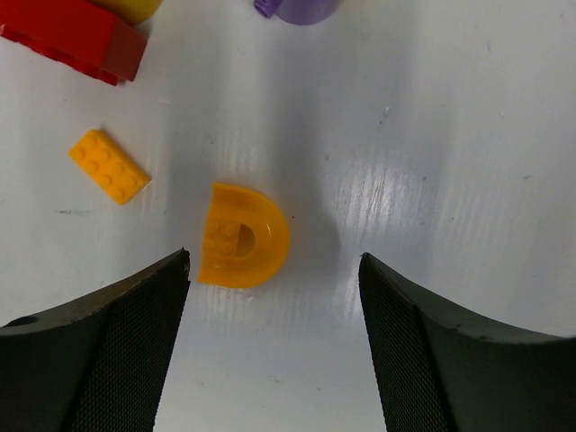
### Sideways distance, fingertips to the small orange brick at (109, 166)?
73 millimetres to the left

### Estimate how far from the lens the small orange brick at (109, 166) is.
156 millimetres

### can u tell if the red brick at (76, 36) is left or right of gripper
Left

### Measure the sideways offset of the orange half-round lego at (243, 236) from the jaws.
15 millimetres to the left

### What's the depth of the orange half-round lego at (243, 236) in this frame?
169 millimetres

